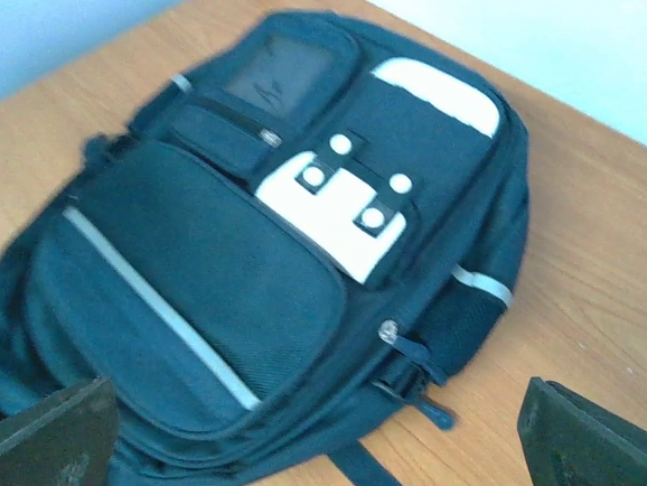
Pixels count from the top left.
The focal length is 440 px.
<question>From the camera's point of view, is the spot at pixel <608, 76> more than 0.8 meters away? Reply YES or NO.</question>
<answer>NO</answer>
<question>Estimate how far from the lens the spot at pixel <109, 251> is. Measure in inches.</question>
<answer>It's about 13.3 inches away.</answer>
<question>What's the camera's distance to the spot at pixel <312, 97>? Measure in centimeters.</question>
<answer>Estimated at 38.3 centimeters.</answer>
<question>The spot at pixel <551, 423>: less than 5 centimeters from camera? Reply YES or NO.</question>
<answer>NO</answer>
